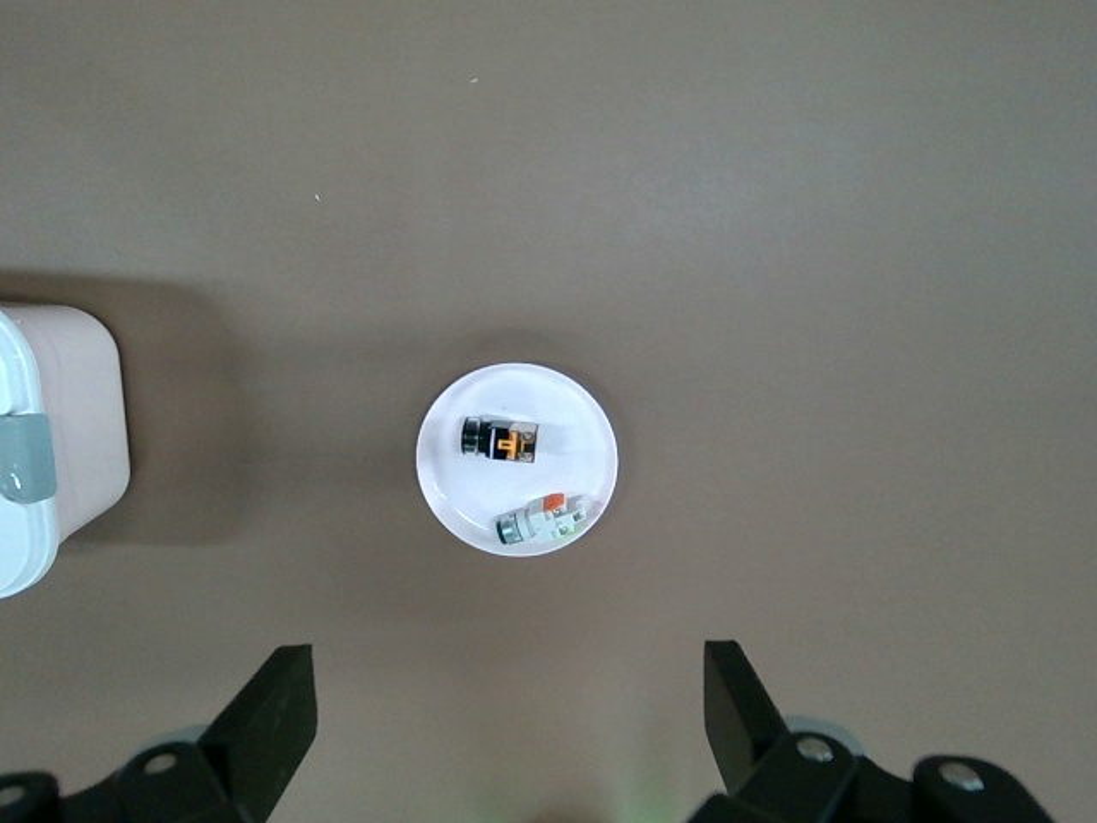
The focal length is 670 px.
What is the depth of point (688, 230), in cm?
57.0
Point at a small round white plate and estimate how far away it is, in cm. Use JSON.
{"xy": [470, 489], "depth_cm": 62.5}
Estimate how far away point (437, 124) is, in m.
0.558
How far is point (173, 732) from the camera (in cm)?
70.8
